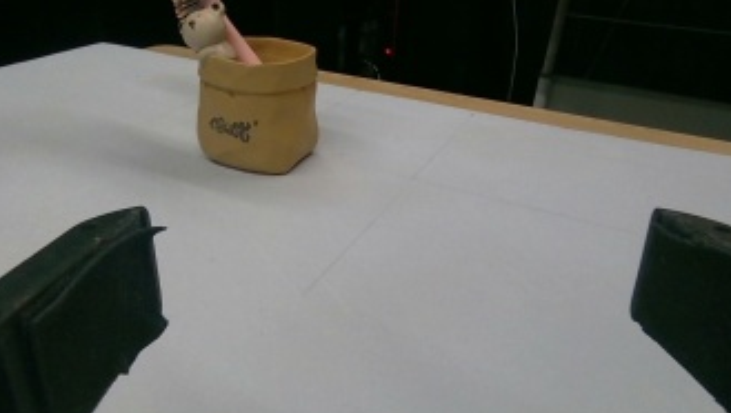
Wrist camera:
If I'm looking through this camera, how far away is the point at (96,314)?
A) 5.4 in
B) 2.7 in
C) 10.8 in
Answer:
B)
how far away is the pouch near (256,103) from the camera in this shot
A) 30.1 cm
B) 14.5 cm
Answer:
A)
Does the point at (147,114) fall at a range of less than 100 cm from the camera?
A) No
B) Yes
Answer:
B)
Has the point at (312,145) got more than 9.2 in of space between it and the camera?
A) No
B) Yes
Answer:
B)
